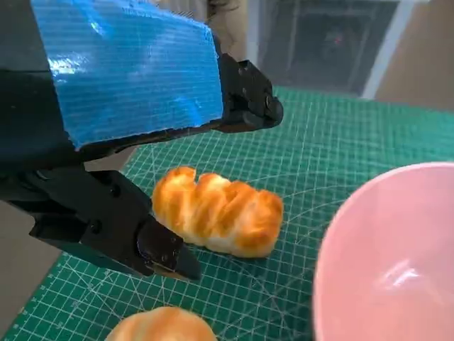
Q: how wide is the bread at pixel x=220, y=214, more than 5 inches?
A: No.
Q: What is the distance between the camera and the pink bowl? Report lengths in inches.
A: The camera's distance to the pink bowl comes out to 7.4 inches.
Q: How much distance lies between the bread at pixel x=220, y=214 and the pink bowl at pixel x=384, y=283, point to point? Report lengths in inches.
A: As the crow flies, the bread at pixel x=220, y=214 to the pink bowl at pixel x=384, y=283 is 4.9 inches.
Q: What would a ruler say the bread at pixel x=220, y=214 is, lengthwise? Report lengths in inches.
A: Measured end to end, the bread at pixel x=220, y=214 is approximately 4.3 inches.
